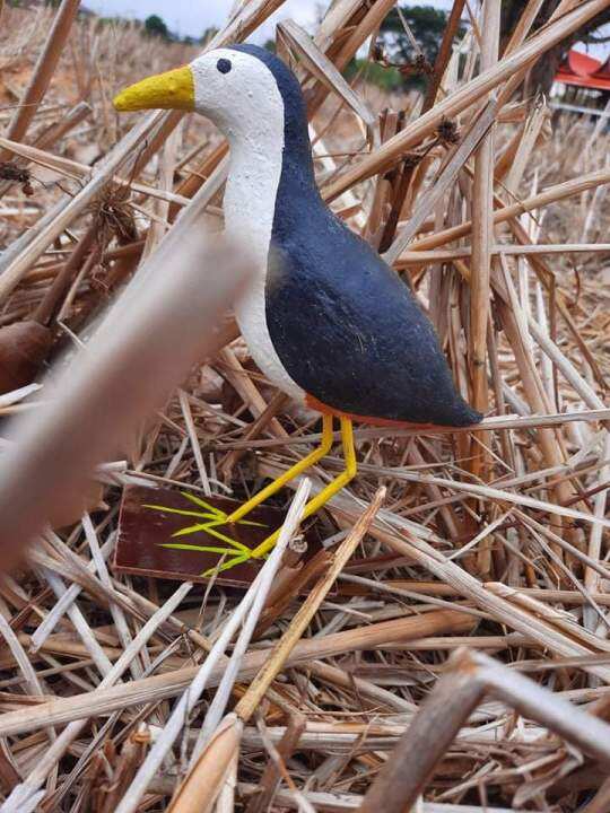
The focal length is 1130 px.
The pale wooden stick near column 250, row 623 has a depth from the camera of 478 millimetres.
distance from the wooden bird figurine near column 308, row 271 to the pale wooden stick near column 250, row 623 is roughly 171 millimetres
